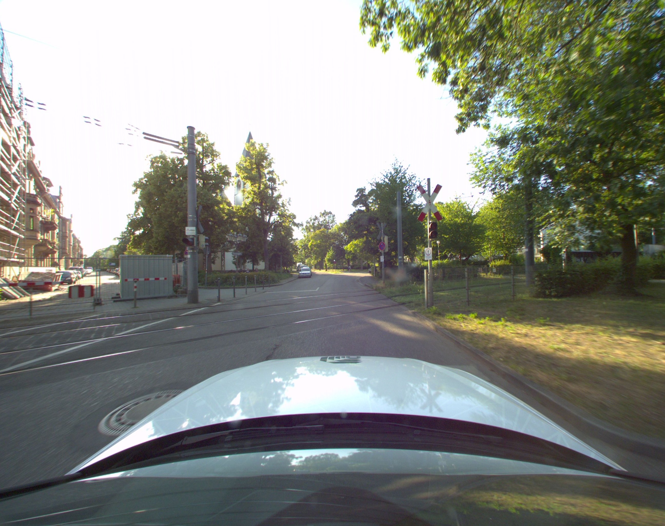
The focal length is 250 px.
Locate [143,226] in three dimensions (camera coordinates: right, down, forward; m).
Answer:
(-30.26, -5.41, 38.89)

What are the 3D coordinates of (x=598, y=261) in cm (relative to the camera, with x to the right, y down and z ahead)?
(1235, 2, 1178)

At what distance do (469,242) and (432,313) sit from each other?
2256 centimetres

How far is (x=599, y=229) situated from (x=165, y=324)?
1183 centimetres

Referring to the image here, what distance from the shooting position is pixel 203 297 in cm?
1271

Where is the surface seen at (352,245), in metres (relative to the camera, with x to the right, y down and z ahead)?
(3.54, -3.55, 57.38)

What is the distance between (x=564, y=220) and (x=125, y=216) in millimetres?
49889

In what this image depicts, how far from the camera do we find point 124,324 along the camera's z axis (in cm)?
668

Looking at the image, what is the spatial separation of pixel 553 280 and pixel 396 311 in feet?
23.0

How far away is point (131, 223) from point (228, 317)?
4355cm

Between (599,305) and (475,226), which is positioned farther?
(475,226)

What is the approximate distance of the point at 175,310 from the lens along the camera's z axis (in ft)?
29.7

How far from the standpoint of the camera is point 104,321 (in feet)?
23.1

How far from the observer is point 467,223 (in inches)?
1004

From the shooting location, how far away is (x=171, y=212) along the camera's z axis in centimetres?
2560

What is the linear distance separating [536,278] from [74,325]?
1580 cm

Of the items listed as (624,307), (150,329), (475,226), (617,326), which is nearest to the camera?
(617,326)

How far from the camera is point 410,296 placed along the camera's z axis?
37.3 feet

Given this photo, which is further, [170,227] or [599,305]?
[170,227]

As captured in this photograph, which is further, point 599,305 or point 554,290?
point 554,290

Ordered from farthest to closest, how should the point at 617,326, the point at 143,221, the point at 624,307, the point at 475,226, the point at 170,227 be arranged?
the point at 143,221
the point at 170,227
the point at 475,226
the point at 624,307
the point at 617,326

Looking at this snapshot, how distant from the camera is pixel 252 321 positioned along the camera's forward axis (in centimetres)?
677

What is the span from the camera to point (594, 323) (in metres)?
5.32
